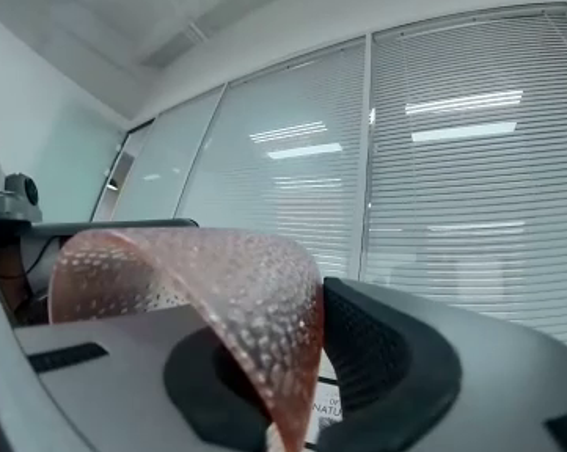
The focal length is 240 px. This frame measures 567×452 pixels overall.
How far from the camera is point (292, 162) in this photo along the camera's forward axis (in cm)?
99.9

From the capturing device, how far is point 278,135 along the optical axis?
1.10 m

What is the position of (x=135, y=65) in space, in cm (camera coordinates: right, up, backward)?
(-237.8, 226.1, -288.1)

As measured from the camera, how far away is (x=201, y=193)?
1.31m

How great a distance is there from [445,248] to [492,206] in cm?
19.0

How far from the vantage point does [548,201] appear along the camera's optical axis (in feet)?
1.38

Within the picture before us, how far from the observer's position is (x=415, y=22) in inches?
30.73

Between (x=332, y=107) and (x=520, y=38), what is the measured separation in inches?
36.65

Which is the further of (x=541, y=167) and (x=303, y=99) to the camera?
(x=303, y=99)

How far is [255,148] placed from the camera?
117.2 centimetres

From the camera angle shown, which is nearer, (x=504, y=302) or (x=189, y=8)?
(x=504, y=302)

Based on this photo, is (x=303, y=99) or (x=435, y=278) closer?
(x=435, y=278)

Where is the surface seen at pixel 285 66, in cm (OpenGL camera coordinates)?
(-2.2, 99.1, -128.0)

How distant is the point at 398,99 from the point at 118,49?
404.8cm

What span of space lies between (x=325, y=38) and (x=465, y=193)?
4.038 feet

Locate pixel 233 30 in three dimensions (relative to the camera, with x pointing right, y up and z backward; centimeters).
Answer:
(-63.9, 204.2, -202.0)

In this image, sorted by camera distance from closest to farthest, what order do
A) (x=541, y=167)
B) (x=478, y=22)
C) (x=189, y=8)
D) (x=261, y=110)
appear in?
(x=541, y=167)
(x=478, y=22)
(x=261, y=110)
(x=189, y=8)

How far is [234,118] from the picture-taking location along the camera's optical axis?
137.3 cm

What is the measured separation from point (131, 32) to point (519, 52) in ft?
13.43

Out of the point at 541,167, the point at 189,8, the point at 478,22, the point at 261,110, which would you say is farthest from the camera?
the point at 189,8

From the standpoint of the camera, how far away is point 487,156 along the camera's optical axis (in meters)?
0.55

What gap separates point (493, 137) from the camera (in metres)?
0.54

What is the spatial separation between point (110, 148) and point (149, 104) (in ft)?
2.51
